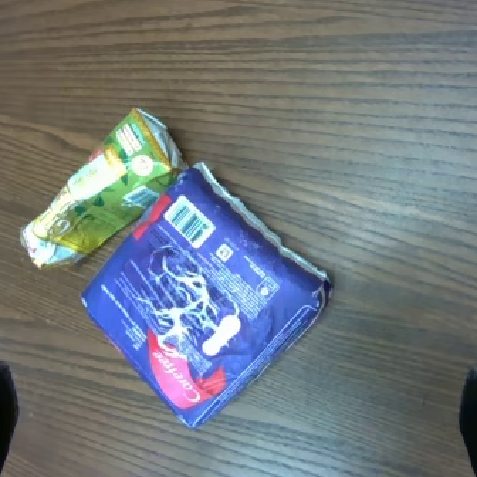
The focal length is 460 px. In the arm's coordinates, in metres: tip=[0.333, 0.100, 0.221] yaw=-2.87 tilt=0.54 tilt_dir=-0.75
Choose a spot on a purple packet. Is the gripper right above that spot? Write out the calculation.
Purple packet: pixel (203, 298)
Going straight down, the gripper lands at: (339, 279)
Offset right in the picture ~ -0.076 m
Offset up in the picture ~ -0.008 m
Picture right, in the arm's axes = (cos(yaw), sin(yaw)) = (cos(-2.87), sin(-2.87)) = (-0.963, -0.268)
Picture up, in the arm's axes = (-sin(yaw), cos(yaw)) = (0.268, -0.963)
Move = offset right * picture right + offset up * picture up = -0.076 * (-0.963, -0.268) + (-0.008) * (0.268, -0.963) = (0.071, 0.028) m
Target = tip + move = (0.333, 0.100) + (0.071, 0.028) = (0.404, 0.128) m
Distance to move = sqrt(0.071**2 + 0.028**2) = 0.076 m
Lined up (within 0.02 m)? 0.076 >= 0.02, so no
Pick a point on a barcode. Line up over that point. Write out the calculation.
Barcode: pixel (193, 226)
Going straight down, the gripper lands at: (339, 279)
Offset right in the picture ~ -0.084 m
Offset up in the picture ~ 0.036 m
Picture right, in the arm's axes = (cos(yaw), sin(yaw)) = (cos(-2.87), sin(-2.87)) = (-0.963, -0.268)
Picture up, in the arm's axes = (-sin(yaw), cos(yaw)) = (0.268, -0.963)
Move = offset right * picture right + offset up * picture up = -0.084 * (-0.963, -0.268) + 0.036 * (0.268, -0.963) = (0.091, -0.012) m
Target = tip + move = (0.333, 0.100) + (0.091, -0.012) = (0.424, 0.088) m
Distance to move = sqrt(0.091**2 + (-0.012)**2) = 0.092 m
Lined up before moving (within 0.02 m)? 0.092 >= 0.02, so no
